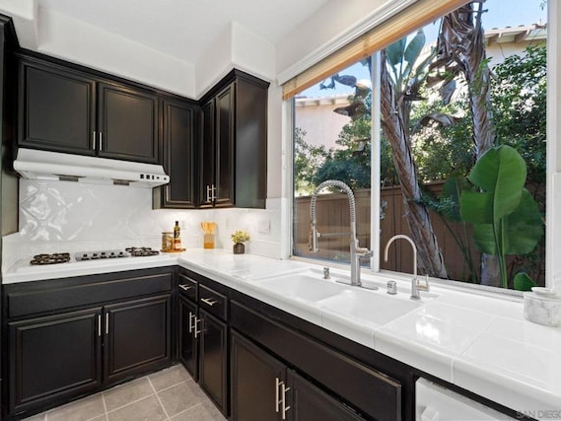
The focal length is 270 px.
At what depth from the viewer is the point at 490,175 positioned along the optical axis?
1212 millimetres

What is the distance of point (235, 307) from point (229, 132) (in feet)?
4.45

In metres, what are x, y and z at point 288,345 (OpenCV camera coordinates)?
(0.03, 0.59, 1.18)

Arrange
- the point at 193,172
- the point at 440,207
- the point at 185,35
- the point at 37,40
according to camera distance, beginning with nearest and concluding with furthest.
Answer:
the point at 440,207 < the point at 37,40 < the point at 185,35 < the point at 193,172

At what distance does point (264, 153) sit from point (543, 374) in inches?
81.3

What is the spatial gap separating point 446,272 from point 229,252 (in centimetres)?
177

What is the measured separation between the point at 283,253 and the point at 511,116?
62.5 inches

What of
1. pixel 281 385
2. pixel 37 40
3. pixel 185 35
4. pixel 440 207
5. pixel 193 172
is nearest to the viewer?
pixel 281 385

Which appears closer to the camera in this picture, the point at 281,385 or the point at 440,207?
the point at 281,385

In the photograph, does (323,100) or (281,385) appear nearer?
(281,385)

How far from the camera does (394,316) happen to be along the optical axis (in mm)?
1243

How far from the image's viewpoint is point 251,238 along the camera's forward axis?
8.13 feet

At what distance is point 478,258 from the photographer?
1299 mm

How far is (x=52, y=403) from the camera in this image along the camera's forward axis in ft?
5.67

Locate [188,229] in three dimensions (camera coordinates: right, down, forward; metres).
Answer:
(-1.01, 0.20, 2.91)

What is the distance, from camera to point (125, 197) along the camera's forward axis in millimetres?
2527

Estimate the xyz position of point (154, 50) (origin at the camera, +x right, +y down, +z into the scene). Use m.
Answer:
(-1.14, -1.44, 2.39)

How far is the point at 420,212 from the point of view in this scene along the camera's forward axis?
1505 mm

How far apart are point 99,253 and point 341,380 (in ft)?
7.07

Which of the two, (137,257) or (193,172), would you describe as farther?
(193,172)

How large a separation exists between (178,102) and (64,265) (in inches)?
66.0

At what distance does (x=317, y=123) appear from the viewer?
2069 millimetres

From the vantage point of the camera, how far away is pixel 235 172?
2.12m
